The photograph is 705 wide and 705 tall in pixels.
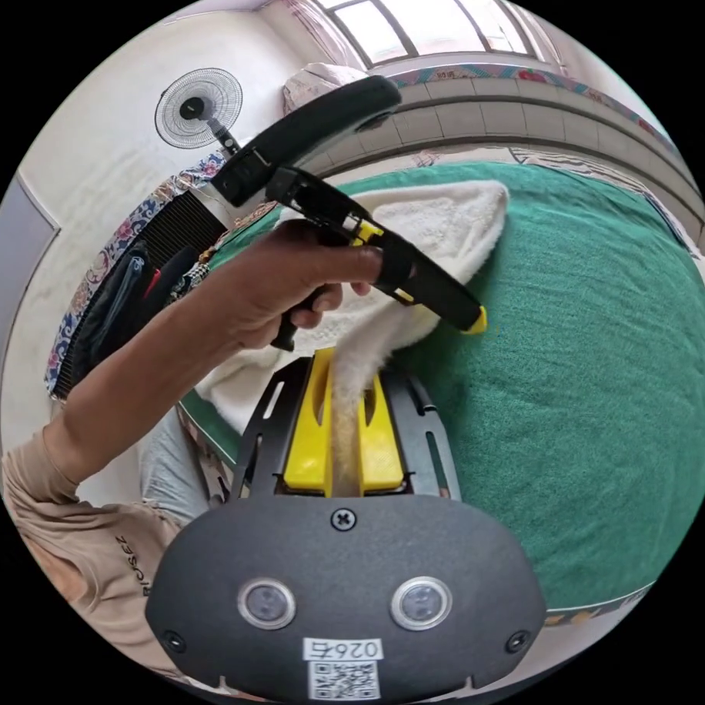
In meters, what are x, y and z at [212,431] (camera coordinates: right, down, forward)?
(-0.248, 0.138, 0.320)

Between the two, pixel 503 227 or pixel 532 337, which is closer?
pixel 532 337

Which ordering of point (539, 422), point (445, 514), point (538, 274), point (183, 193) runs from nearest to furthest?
1. point (445, 514)
2. point (539, 422)
3. point (538, 274)
4. point (183, 193)

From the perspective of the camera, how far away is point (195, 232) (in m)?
1.069

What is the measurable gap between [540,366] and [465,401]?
9.1 cm

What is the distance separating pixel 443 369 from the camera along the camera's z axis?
0.215 meters

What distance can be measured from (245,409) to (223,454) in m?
0.104

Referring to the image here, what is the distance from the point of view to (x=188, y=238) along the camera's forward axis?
41.18 inches

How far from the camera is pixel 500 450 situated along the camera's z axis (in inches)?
6.15

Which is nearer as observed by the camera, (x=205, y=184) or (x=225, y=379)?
(x=225, y=379)

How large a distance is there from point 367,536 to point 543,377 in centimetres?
22.7

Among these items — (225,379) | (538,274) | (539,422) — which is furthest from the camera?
(225,379)

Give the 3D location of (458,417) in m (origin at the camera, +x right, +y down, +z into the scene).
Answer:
(0.101, 0.061, 0.187)

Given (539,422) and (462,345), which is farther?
(462,345)

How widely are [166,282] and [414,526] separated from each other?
40.57 inches

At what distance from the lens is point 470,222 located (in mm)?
263

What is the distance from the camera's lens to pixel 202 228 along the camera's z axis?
1.099 meters

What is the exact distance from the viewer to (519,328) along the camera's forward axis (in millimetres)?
198

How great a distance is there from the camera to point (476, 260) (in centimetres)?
23.2

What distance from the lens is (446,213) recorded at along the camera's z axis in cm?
30.2

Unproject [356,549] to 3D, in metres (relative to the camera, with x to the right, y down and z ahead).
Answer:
(0.001, 0.045, 0.038)

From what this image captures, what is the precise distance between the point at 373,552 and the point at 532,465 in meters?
0.192

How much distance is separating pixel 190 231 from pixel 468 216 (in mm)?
1557
